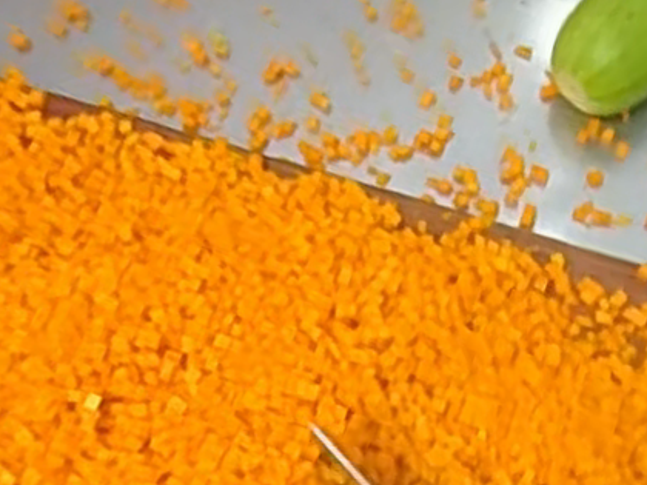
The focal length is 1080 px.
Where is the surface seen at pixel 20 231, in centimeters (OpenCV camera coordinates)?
(-16.7, -0.7, 62.7)

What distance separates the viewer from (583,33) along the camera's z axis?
60.6 cm

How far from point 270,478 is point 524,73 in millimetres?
306

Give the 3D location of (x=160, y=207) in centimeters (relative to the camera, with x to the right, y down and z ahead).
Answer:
(-9.1, -2.1, 63.0)

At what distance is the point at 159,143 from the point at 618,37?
0.911 ft

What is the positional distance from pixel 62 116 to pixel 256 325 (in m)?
0.198

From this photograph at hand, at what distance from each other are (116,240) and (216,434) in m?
0.131

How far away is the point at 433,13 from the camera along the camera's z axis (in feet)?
2.308

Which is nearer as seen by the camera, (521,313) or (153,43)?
(521,313)

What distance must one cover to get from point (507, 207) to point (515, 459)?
171 mm

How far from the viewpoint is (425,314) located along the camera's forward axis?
567 mm

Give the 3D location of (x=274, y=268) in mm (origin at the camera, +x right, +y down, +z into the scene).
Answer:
(-26, 14, 597)

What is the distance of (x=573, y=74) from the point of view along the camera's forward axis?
1.997ft

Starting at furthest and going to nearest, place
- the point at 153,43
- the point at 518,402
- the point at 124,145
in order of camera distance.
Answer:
the point at 153,43 > the point at 124,145 > the point at 518,402

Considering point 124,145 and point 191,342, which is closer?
point 191,342

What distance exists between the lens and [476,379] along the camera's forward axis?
0.553m

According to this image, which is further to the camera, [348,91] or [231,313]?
[348,91]

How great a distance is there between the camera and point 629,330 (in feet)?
1.858

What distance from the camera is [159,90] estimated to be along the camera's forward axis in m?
0.710

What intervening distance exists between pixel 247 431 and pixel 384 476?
72 mm

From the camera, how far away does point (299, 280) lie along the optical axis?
1.933ft

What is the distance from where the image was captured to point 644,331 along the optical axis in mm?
564

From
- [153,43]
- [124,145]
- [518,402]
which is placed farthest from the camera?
[153,43]
